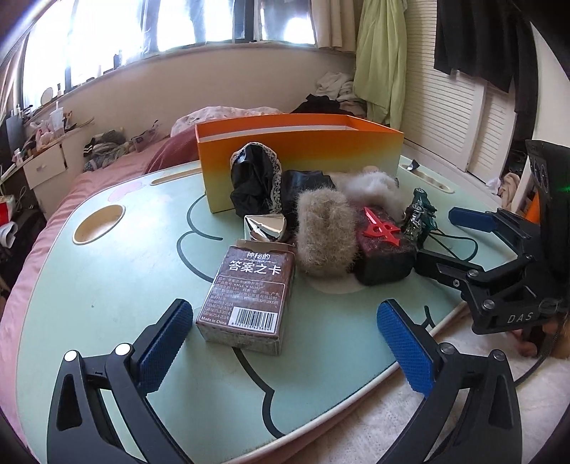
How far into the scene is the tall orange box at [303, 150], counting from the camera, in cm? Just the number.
18.5
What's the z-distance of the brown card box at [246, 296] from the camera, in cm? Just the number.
10.2
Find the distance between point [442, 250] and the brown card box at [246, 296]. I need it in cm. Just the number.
16.6
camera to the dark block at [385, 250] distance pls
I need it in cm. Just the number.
11.6
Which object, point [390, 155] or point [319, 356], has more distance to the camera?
point [390, 155]
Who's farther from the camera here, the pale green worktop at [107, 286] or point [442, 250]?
point [442, 250]
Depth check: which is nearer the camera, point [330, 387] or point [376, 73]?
point [330, 387]
